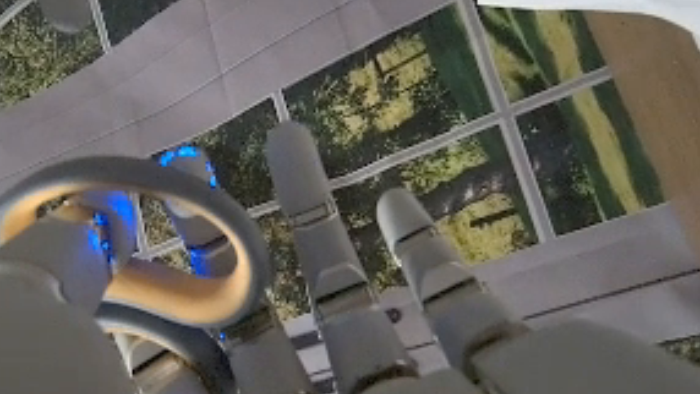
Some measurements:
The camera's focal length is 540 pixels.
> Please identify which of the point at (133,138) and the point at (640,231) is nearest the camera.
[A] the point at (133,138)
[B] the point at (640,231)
[B]
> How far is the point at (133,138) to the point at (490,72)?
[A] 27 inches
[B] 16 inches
[B]
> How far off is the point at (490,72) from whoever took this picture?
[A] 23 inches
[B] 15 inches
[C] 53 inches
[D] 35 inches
[A]
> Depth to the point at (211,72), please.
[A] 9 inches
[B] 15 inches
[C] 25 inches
[C]
